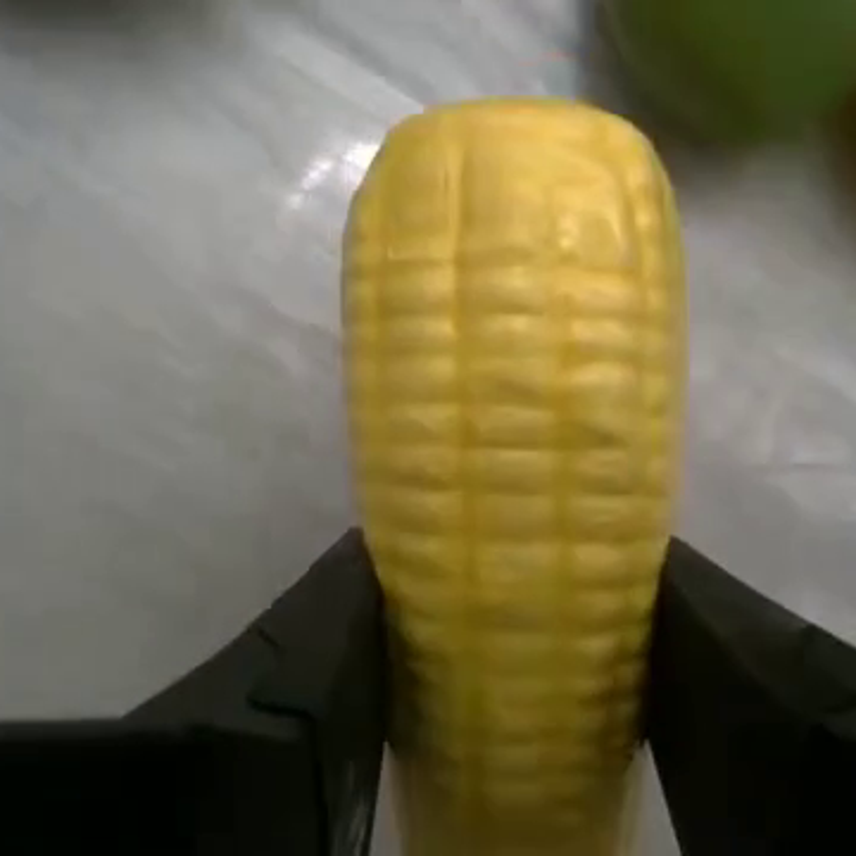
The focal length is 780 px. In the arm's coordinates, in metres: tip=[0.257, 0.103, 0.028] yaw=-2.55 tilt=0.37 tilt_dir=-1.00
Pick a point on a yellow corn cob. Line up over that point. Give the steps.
Yellow corn cob: at (512, 357)
Spot straight below the gripper: (501, 563)
Offset right in the image ≈ -0.002 m
Offset up in the image ≈ 0.026 m
Image right, in the arm's axes = (cos(yaw), sin(yaw)) = (cos(-2.55), sin(-2.55)) = (-0.830, -0.558)
Image up, in the arm's axes = (-sin(yaw), cos(yaw)) = (0.558, -0.830)
Move = offset right · image right + offset up · image up = -0.002 · (-0.830, -0.558) + 0.026 · (0.558, -0.830) = (0.016, -0.020) m
Goal = tip + move = (0.257, 0.103) + (0.016, -0.020) = (0.273, 0.083) m
Length of the move = √(0.016² + (-0.020)²) = 0.026 m
Lined up already (within 0.02 m)? 0.026 ≥ 0.02, so no
